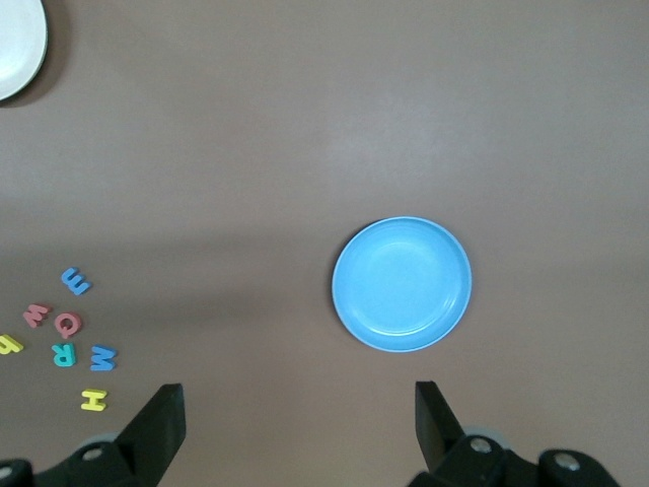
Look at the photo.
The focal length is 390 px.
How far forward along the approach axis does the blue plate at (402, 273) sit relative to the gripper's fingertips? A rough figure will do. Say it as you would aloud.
sixteen inches
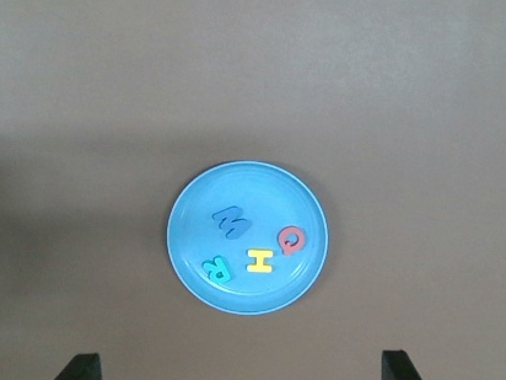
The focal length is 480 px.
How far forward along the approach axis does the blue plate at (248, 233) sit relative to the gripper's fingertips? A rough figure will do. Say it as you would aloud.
seventeen inches
